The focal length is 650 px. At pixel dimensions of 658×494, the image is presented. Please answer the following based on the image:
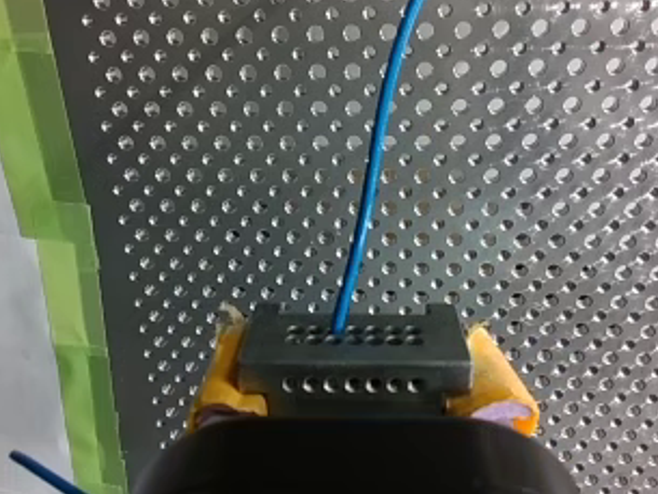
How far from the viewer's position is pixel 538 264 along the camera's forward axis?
1.293 ft

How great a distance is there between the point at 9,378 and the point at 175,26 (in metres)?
0.296

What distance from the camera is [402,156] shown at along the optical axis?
1.257ft

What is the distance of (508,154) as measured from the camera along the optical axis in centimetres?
37.2

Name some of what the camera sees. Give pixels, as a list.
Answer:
- dark connector [352,344]
- blue cable [369,180]

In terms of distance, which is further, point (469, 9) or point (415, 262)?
point (415, 262)

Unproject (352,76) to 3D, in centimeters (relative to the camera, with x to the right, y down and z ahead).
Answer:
(1.3, -9.6, 36.9)

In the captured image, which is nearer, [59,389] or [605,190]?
[605,190]

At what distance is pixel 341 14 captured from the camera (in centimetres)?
35.4

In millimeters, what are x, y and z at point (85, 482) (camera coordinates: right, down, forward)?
(-193, 186, 517)

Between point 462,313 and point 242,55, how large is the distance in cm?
20.8

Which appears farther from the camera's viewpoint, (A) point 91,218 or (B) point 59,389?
(B) point 59,389

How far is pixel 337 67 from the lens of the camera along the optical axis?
365mm

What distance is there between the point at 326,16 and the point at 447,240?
14.8 centimetres

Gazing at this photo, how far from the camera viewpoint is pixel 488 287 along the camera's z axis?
40.5 cm

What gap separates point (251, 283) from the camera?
427 mm

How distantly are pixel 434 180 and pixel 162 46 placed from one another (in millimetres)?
173

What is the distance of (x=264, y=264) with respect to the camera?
0.424 m
